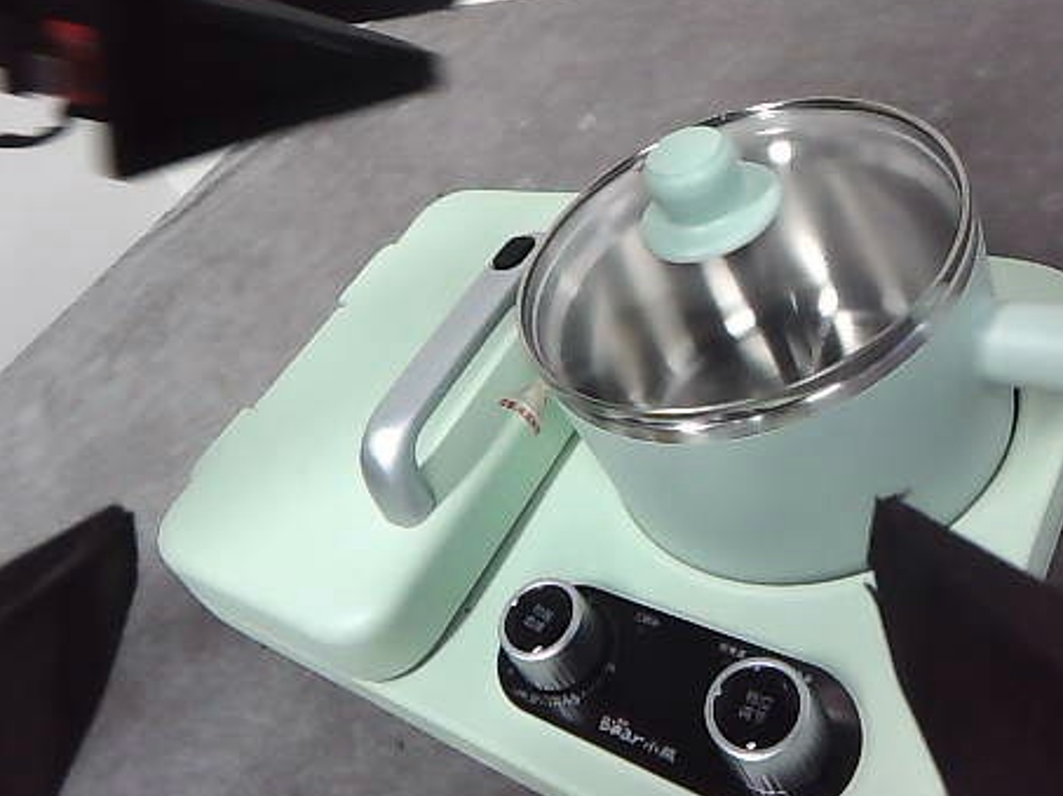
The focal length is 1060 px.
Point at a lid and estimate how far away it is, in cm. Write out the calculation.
Pixel: (756, 264)
Edge pixels: (531, 354), (965, 187)
Size in the image = √((965 − 531)² + (354 − 187)²) = 465 px
Real size ≈ 15.3 cm
Distance = focal length × real size / size in the image = 1060 × 15.3 / 465 = 34.9 cm
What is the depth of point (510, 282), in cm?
44.6
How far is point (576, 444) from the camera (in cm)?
45.7
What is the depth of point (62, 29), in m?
0.291
